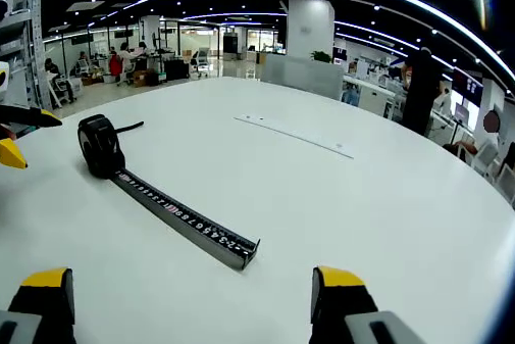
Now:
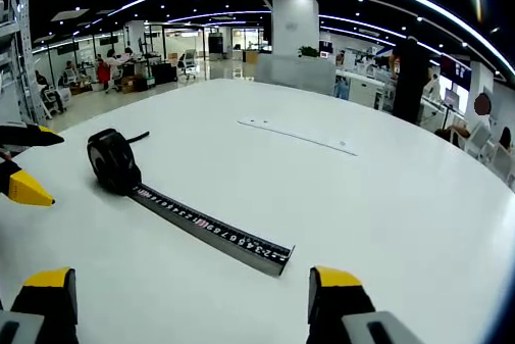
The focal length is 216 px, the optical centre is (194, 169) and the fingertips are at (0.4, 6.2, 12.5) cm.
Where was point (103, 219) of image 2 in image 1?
[85, 201]
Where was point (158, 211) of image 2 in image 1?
[135, 195]
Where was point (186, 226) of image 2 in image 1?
[157, 211]
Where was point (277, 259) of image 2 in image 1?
[241, 252]
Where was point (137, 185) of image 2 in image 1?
[120, 169]
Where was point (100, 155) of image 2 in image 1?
[87, 139]
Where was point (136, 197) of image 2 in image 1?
[117, 181]
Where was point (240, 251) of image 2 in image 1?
[204, 240]
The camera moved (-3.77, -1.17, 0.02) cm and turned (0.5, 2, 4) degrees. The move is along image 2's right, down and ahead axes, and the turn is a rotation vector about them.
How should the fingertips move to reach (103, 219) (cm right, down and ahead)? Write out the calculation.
In image 1: (85, 201)
Lens distortion: too large to triangulate
Estimated depth ≈ 26.2 cm
Right of the camera ≈ -12.0 cm
Down from the camera ≈ 6.6 cm
From the fingertips = (right, down, depth) − fingertips = (-12.0, 6.6, 26.2) − (0.4, 6.2, 12.5) = (-12.4, 0.4, 13.7) cm
Is that point where the fingertips would close? no
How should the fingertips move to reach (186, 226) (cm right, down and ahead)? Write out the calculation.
In image 1: (157, 211)
Lens distortion: small
Corrected for the turn = (157, 211) rotated by (-0.5, -2, -4) degrees = (152, 216)
Disparity in x = 152 − 186 = -34 px
Pixels from centre = 152 − 194 = -42 px
Depth = (focal length × move right − pixels from centre × move ahead) / disparity = (216 × (-3.77) − (-42) × 0.02) / (-34) = (-814.32 − (-0.84)) / (-34) = -813.48 / (-34) = 23.9 cm
Right of the camera = (x − centre x) × depth / focal length = (186 − 194) × 23.9 / 216 = -0.9 cm
Down from the camera = (y − centre y) × depth / focal length = (226 − 169) × 23.9 / 216 = 6.3 cm
From the fingertips = (right, down, depth) − fingertips = (-0.9, 6.3, 23.9) − (0.4, 6.2, 12.5) = (-1.3, 0.1, 11.4) cm
Is that point where the fingertips would close? no
